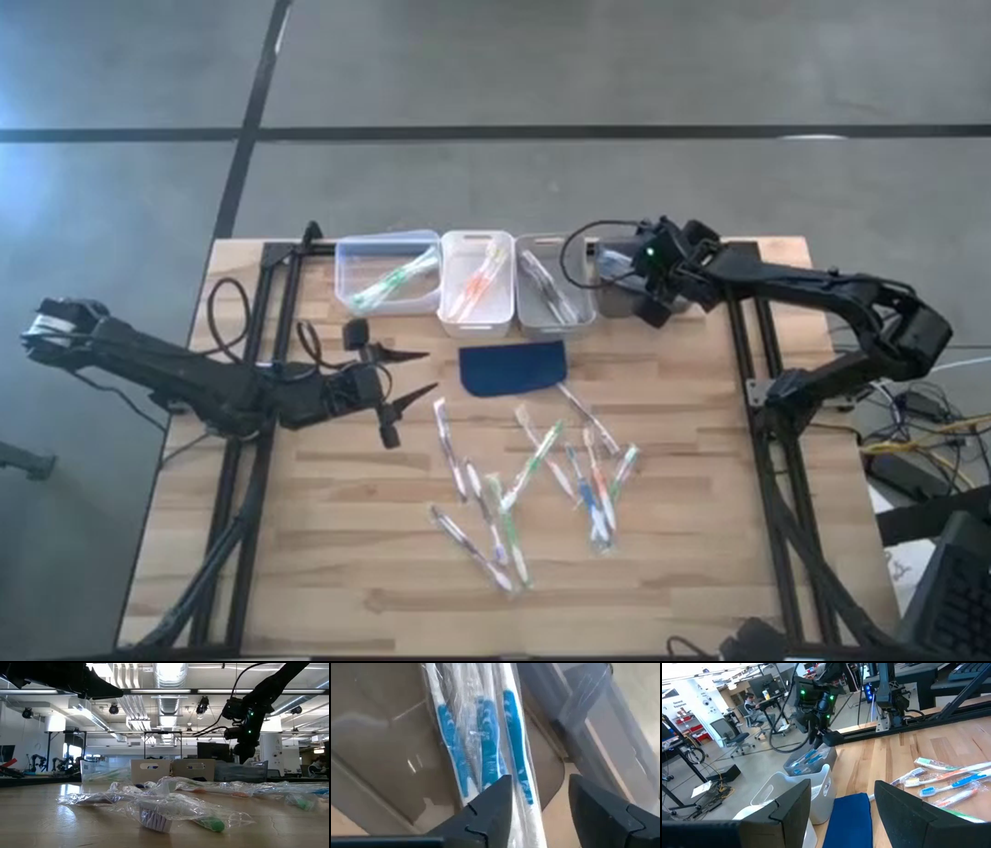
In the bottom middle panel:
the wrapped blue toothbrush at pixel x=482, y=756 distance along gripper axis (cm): 2.6
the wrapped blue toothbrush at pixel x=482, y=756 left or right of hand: left
